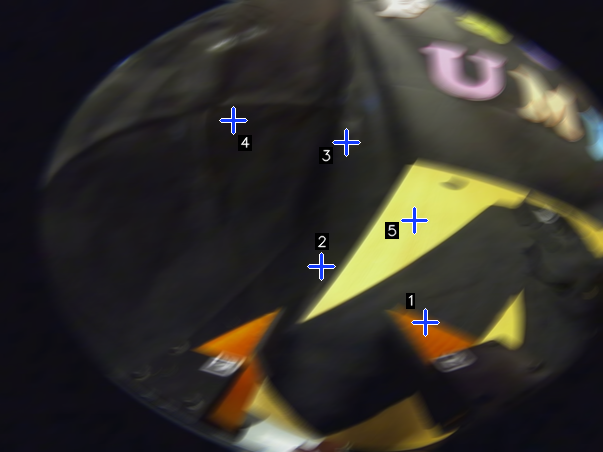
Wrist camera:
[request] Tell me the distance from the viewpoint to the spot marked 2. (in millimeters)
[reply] 677 mm.
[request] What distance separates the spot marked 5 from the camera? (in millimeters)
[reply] 271 mm.
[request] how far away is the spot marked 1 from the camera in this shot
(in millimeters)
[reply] 93 mm.
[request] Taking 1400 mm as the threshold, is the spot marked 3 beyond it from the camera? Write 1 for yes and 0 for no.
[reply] 0
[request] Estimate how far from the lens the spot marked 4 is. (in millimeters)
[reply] 274 mm.
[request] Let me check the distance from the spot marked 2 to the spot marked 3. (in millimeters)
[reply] 546 mm.
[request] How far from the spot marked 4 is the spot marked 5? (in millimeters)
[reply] 347 mm.
